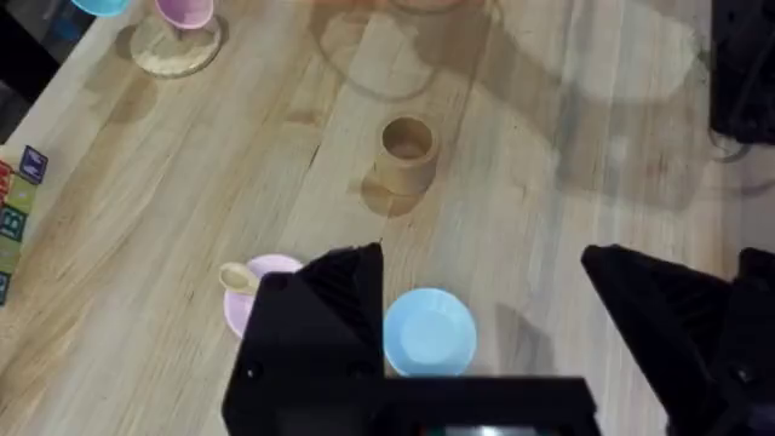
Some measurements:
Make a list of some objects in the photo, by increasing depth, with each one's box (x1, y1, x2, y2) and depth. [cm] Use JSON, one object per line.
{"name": "light blue plate", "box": [384, 288, 477, 375], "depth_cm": 37.0}
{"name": "pink plate", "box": [224, 254, 303, 338], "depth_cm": 37.8}
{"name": "wooden cup", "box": [219, 263, 260, 296], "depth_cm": 38.0}
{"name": "wooden alphabet block", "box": [4, 174, 36, 214], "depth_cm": 41.6}
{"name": "wooden cup", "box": [374, 116, 438, 195], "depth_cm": 42.4}
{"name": "round wooden coaster", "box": [130, 16, 222, 78], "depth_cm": 48.9}

